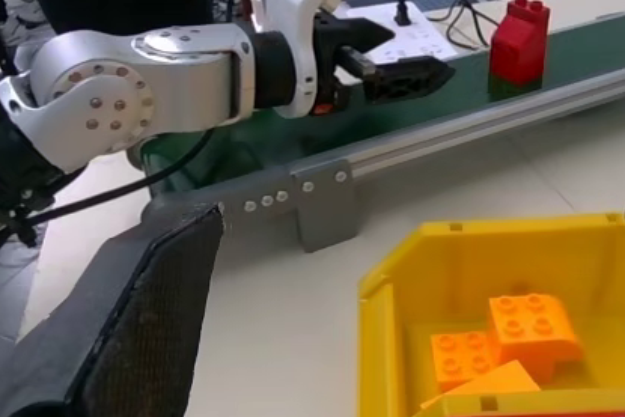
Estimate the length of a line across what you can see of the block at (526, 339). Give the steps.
Real size ≈ 4.3 cm
Edges: (491, 343), (575, 335)
Apparent size = √((575 - 491)² + (343 - 335)²) = 84 px
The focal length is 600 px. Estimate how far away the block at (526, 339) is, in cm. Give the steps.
Distance = focal length × real size / apparent size = 600 × 4.3 / 84 = 30.7 cm
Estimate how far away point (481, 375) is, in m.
0.31
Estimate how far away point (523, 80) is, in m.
0.48
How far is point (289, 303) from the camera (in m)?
0.38
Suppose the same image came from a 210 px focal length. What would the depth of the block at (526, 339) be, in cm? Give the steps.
Distance = focal length × real size / apparent size = 210 × 4.3 / 84 = 10.8 cm
